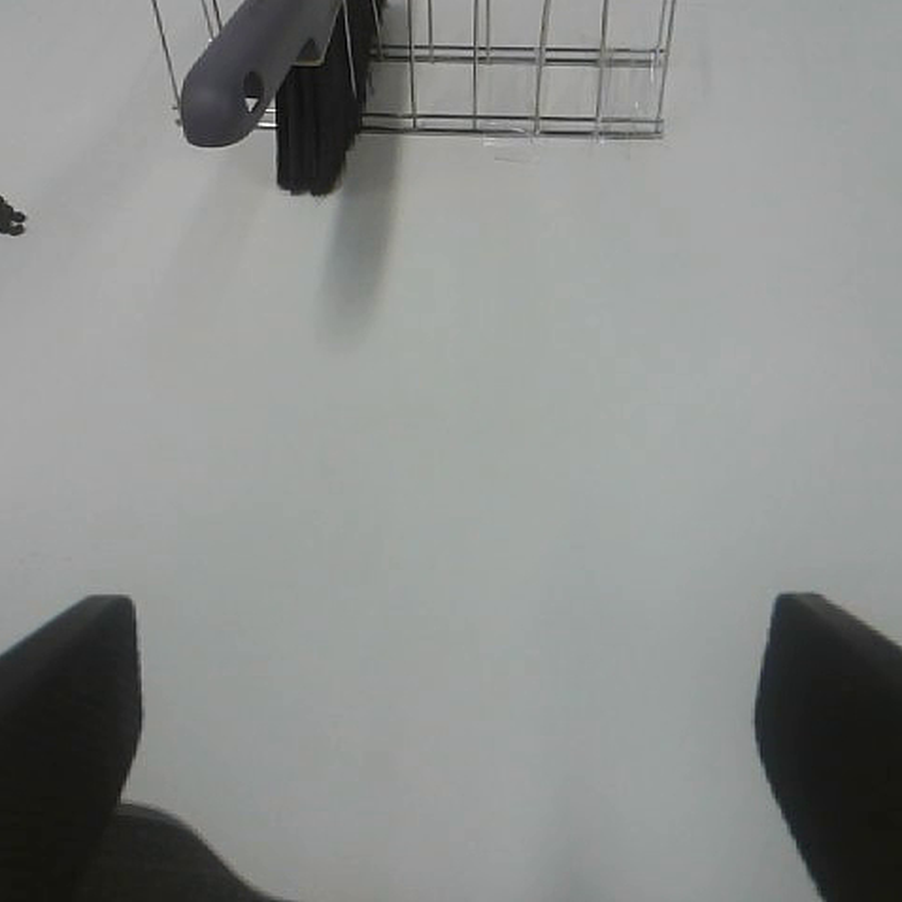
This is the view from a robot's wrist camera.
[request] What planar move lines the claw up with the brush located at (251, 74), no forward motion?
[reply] 76 mm to the left, 64 mm up
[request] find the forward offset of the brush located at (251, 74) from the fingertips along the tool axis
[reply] 323 mm
